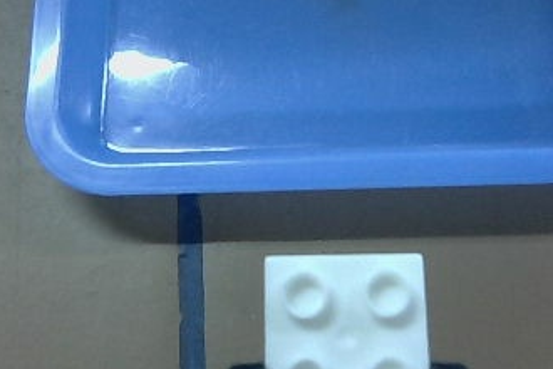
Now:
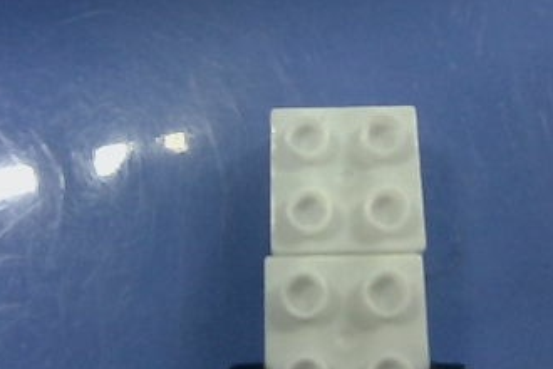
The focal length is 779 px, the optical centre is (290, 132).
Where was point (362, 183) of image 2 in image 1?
out of view
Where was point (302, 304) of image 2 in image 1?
moved
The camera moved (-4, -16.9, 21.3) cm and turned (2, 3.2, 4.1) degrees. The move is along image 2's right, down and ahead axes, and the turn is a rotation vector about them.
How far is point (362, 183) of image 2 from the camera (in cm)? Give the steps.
Same point in image 1: out of view, so can't triangulate
Depth ≈ 16.6 cm
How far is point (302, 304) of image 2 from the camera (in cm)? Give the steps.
Same point in image 1: it moved, so can't triangulate
Depth ≈ 15.5 cm
